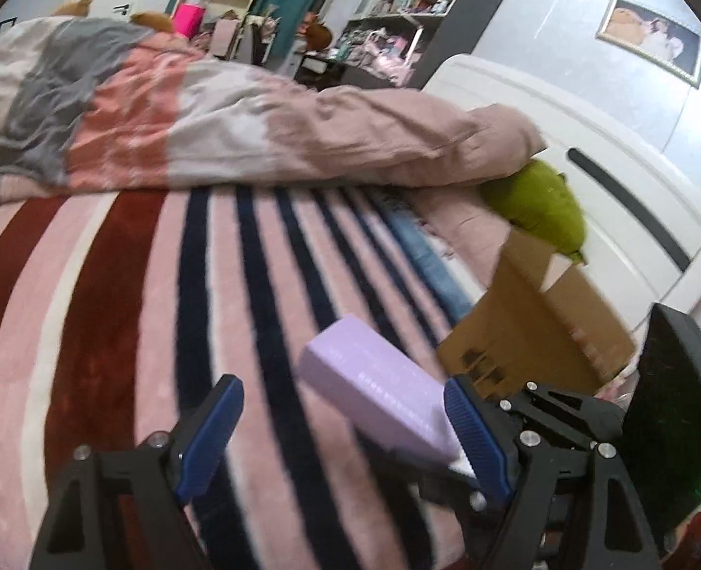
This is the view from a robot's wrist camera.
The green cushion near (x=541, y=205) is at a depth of 0.631 m.
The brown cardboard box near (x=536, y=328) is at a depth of 0.218 m.
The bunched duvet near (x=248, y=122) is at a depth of 0.392 m.
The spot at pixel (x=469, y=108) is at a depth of 1.054 m.
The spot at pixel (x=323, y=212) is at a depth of 0.492 m.
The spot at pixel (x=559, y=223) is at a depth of 0.614 m.
